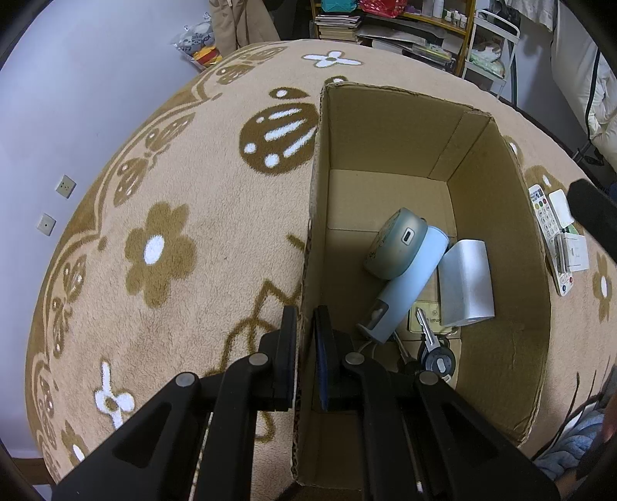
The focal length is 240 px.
> Roughly how far is point [163, 197] from point [397, 142] in the actual scene? Answer in mm. Answer in JSON.
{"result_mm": 270}
> Q: distance between point [268, 149] and point [217, 212]? Answer in mm. Answer in JSON.
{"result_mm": 92}
> What's the z-distance of point [163, 197] from the camera? Answer in mm. Answer in JSON.
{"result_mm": 255}
> Which has the lower depth value, point [397, 142] or point [217, 212]? Answer in JSON.
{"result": "point [397, 142]"}
> Find the distance between point [268, 149] and the camera. Answer in mm. Answer in JSON.
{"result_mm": 253}
> Please determine how far apart point [126, 175] and point [424, 130] are. Answer in mm. Answer in JSON.
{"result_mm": 413}
> Estimate how far from the lens point [424, 130] is. Answer in mm. Answer in JSON.
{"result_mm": 161}
